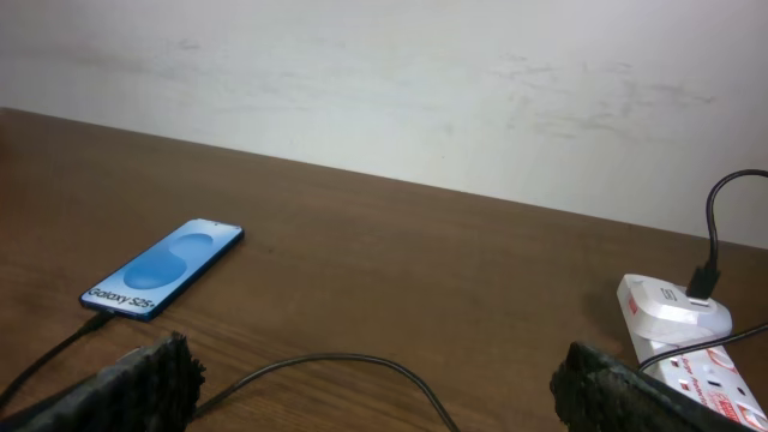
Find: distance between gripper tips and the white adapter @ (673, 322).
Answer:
It measures 0.323 m.
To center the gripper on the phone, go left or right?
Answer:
For the phone, it's left.
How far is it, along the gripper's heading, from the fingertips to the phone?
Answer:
Looks like 0.225 m.
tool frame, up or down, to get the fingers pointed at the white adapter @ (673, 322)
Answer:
The gripper should go down.
